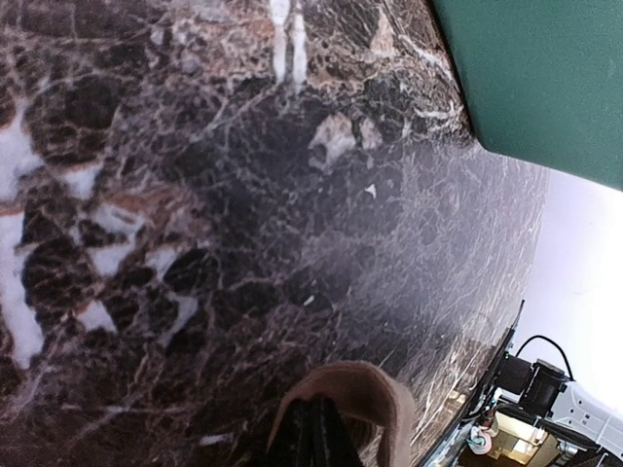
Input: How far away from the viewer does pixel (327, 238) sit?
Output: 3.4 inches
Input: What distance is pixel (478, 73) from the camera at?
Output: 4.1 inches
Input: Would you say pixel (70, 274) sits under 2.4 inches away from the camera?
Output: yes
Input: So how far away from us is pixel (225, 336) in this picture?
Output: 2.8 inches
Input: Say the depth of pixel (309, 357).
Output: 3.7 inches
